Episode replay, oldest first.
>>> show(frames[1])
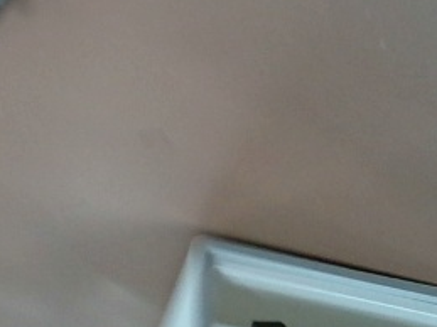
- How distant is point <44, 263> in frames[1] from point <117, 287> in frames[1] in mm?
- It comes to 73 millimeters.
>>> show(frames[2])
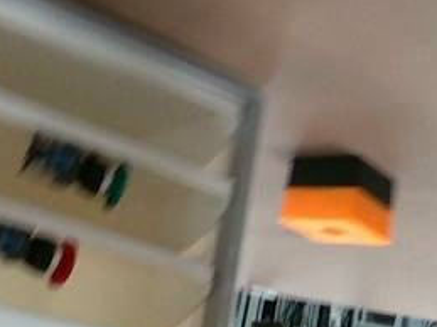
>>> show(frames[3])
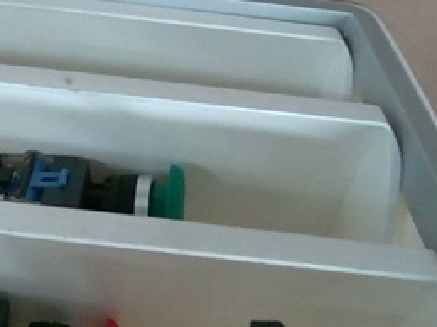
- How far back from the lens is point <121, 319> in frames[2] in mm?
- 529 millimeters.
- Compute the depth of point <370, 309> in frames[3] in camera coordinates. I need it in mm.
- Estimated at 217 millimeters.
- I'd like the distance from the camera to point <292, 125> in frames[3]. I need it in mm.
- It's about 252 millimeters away.
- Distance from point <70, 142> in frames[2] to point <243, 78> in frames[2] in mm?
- The distance is about 146 millimeters.
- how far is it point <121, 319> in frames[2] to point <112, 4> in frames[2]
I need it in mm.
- ~250 millimeters
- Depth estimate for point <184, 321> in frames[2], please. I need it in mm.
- Roughly 515 millimeters.
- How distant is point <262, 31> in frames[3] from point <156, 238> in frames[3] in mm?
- Roughly 137 millimeters in a straight line.
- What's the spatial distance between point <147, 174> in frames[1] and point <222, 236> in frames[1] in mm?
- The distance is about 92 millimeters.
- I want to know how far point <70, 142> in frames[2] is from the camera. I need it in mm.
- Estimated at 477 millimeters.
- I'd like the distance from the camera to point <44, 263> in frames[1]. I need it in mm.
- Depth: 616 millimeters.
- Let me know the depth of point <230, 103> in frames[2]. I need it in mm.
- Depth: 529 millimeters.
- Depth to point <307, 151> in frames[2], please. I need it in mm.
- Depth: 649 millimeters.
